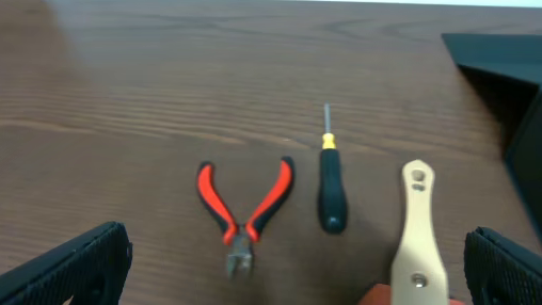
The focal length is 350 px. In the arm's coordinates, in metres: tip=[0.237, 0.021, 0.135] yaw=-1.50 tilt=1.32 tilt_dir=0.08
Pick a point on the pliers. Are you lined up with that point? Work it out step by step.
Pliers: at (240, 240)
Spot straight below the gripper: below the image
Offset right in the image ≈ -0.045 m
Offset up in the image ≈ 0.085 m
Image right, in the arm's axes = (cos(yaw), sin(yaw)) = (cos(-1.50), sin(-1.50)) = (0.071, -0.997)
Image up, in the arm's axes = (-sin(yaw), cos(yaw)) = (0.997, 0.071)
Move = offset right * image right + offset up * image up = -0.045 * (0.071, -0.997) + 0.085 * (0.997, 0.071) = (0.082, 0.051) m
New position = tip + move = (0.237, 0.021) + (0.082, 0.051) = (0.319, 0.072) m
Length of the move = sqrt(0.082^2 + 0.051^2) = 0.097 m
Lined up (within 0.02 m)? 0.097 >= 0.02, so no
